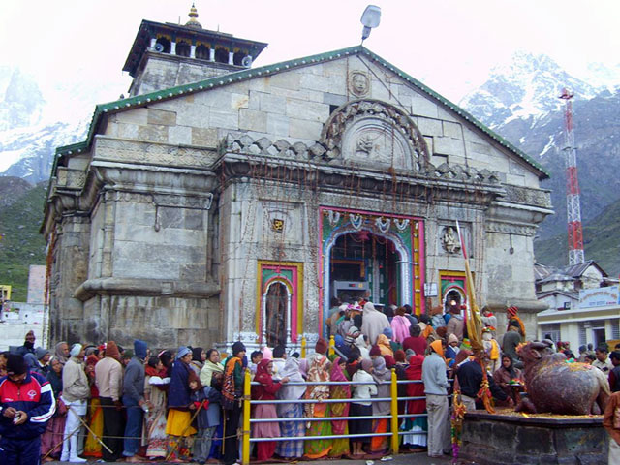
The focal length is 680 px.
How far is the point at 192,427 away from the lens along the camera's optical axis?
11.4 metres

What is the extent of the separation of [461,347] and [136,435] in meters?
6.97

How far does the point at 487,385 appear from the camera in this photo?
11.5 meters

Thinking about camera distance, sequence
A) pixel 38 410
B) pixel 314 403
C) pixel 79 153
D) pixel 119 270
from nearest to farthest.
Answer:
pixel 38 410
pixel 314 403
pixel 119 270
pixel 79 153

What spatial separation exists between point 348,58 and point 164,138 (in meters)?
5.94

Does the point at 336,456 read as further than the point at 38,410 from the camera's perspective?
Yes

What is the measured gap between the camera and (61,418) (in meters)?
11.7

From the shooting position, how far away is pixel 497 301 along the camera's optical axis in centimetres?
2042

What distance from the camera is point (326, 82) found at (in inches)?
754

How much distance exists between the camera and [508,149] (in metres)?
21.4

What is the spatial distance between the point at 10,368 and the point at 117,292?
8497mm

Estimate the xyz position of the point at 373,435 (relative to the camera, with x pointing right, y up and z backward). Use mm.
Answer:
(1092, -3493, -11648)

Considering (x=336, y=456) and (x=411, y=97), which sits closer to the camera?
(x=336, y=456)

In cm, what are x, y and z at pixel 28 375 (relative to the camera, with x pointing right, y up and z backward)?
(-337, -171, -812)

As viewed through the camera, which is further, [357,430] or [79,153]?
[79,153]

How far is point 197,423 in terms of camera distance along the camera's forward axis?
448 inches

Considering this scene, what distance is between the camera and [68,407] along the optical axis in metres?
11.6

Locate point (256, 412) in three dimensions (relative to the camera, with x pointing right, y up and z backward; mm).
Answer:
(-887, -2966, -11172)

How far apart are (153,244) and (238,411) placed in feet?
23.2

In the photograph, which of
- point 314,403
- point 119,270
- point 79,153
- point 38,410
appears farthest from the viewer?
point 79,153

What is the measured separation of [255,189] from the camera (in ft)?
54.7

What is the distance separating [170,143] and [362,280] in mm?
6844

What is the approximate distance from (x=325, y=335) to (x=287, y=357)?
14.6ft
